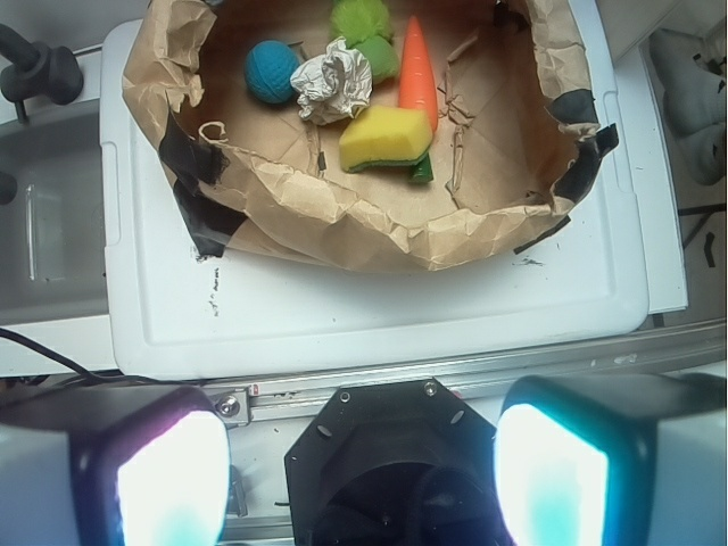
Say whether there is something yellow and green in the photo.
yes, there is

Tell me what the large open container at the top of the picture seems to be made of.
brown paper and black tape

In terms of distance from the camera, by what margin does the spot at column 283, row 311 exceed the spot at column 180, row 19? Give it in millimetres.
91

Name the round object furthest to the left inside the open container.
a blue ball

